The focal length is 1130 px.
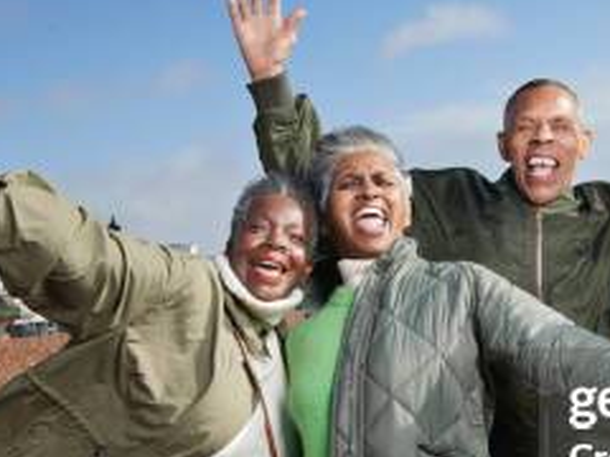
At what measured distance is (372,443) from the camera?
276cm

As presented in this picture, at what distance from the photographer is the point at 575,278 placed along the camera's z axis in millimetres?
3522

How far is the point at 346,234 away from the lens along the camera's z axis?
3212 millimetres

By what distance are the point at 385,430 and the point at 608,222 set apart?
1.28 meters

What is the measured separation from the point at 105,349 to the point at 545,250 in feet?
4.73

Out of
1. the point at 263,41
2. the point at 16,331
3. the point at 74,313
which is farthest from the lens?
the point at 16,331

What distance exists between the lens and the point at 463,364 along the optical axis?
2.82 meters

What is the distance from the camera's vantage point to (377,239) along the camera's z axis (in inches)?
125

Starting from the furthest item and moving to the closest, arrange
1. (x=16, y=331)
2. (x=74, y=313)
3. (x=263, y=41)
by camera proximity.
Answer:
1. (x=16, y=331)
2. (x=263, y=41)
3. (x=74, y=313)

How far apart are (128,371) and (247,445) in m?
0.38

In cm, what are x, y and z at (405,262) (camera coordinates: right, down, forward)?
(27, 9, 303)

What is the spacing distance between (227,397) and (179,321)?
24 cm

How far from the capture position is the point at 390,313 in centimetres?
289

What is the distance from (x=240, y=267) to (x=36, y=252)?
65 centimetres

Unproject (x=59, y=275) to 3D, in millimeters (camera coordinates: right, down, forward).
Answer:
(-587, 114, 2780)

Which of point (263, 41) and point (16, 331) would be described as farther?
point (16, 331)

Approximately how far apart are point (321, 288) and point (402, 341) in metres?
0.54

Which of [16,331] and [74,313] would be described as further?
[16,331]

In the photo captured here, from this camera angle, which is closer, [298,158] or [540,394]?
[540,394]

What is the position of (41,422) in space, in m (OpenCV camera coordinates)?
(-0.69, 0.51, 3.04)

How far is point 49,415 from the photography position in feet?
9.95

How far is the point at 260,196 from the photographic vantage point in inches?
126

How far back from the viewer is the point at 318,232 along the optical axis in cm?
329
